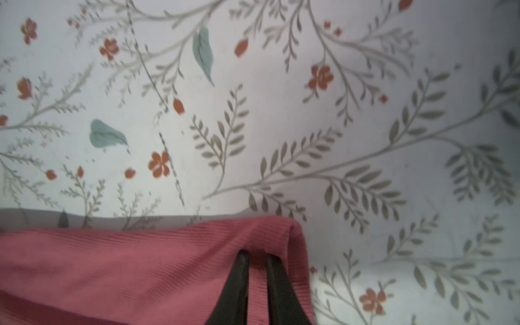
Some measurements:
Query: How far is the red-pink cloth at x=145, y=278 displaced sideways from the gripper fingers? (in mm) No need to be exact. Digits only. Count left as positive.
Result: +73
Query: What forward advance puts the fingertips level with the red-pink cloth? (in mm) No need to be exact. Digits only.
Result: 13
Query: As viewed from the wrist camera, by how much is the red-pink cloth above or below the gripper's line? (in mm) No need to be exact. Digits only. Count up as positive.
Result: -32
